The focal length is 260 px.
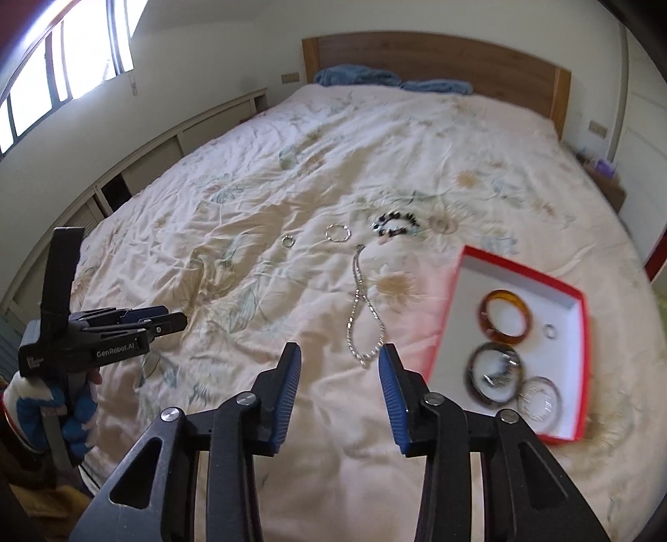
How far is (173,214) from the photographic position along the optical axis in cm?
52.1

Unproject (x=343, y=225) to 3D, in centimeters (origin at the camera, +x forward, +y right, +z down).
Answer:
(41.8, 0.6, -9.7)

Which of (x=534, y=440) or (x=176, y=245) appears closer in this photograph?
(x=534, y=440)

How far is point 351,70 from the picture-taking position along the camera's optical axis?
3.647ft

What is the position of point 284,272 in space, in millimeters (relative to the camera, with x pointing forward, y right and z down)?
(365, -79, -17)

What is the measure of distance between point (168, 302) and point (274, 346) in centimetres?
19.1

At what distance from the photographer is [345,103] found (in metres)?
1.06

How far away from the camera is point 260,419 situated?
0.07m

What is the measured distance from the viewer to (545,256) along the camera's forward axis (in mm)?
320

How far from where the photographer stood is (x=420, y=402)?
0.08 metres

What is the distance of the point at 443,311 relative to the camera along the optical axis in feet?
0.97

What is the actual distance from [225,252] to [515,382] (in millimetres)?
445

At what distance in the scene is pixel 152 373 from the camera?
0.26m

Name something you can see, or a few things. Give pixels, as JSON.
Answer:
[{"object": "window", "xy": [63, 75]}]

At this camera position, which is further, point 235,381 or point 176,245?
point 176,245

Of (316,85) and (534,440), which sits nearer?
(534,440)

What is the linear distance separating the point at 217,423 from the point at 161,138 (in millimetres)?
1760

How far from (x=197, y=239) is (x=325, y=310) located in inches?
11.44
